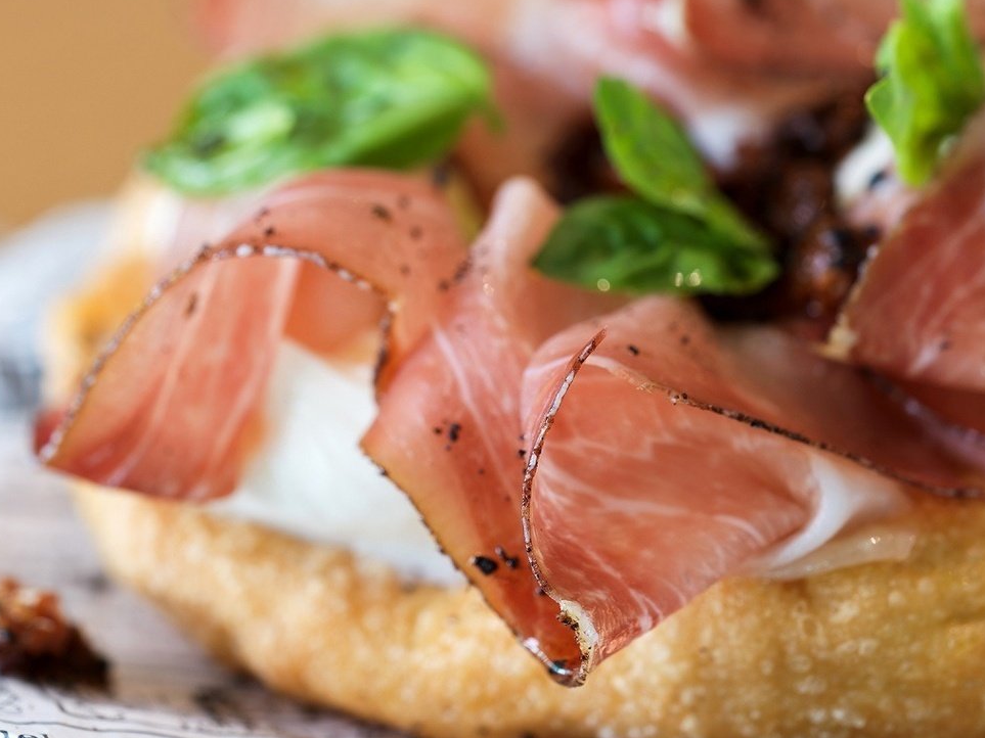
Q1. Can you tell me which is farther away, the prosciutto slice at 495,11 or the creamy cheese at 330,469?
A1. Comparing the creamy cheese at 330,469 and the prosciutto slice at 495,11, the more distant object is the prosciutto slice.

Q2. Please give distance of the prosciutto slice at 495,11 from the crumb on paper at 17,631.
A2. distance from the prosciutto slice at 495,11 to the crumb on paper at 17,631 is roughly 8.7 centimetres

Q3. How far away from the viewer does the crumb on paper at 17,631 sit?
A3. The crumb on paper at 17,631 sits 29.9 centimetres from the camera.

